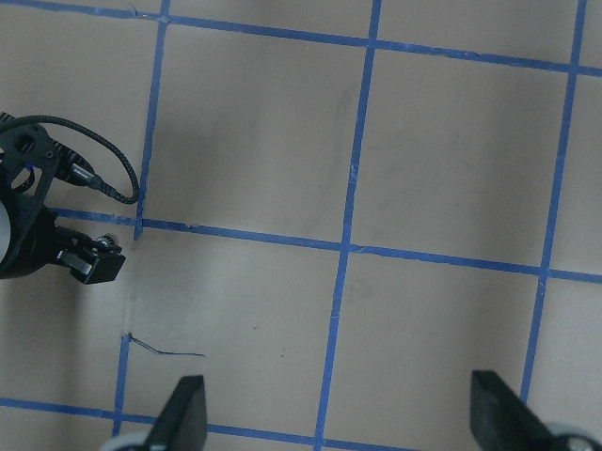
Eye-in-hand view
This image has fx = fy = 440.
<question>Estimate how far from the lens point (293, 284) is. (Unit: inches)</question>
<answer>Around 20.5 in.</answer>
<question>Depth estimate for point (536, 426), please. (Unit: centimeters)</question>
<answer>Around 11.1 cm.</answer>
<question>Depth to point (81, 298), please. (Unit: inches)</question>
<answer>Around 20.7 in.</answer>
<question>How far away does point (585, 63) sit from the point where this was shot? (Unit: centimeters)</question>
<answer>Around 50.3 cm.</answer>
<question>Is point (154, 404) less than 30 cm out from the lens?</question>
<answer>No.</answer>
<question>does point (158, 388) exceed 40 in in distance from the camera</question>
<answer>No.</answer>
